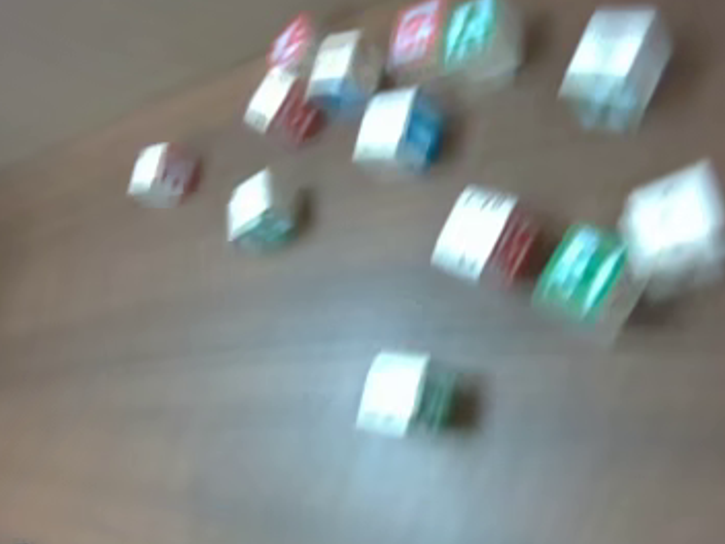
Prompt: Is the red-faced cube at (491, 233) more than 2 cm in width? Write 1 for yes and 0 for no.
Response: 1

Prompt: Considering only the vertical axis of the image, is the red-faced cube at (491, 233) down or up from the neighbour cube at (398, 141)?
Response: down

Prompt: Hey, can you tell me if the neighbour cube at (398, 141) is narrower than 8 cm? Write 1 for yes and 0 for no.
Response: 1

